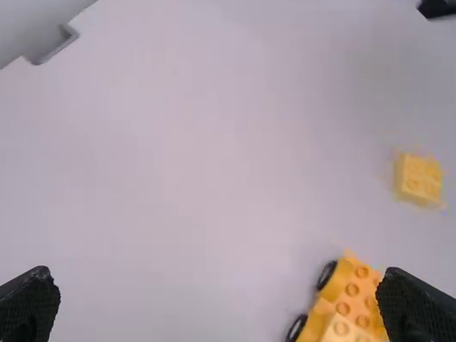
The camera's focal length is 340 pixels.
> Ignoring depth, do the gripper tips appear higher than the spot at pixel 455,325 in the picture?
yes
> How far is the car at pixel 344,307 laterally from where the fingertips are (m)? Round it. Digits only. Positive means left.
-0.10
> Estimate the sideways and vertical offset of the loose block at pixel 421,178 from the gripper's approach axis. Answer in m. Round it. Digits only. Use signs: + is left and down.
[-0.18, 0.07]
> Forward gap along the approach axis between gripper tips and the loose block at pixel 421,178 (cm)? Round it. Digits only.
19
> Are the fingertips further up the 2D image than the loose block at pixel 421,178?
no
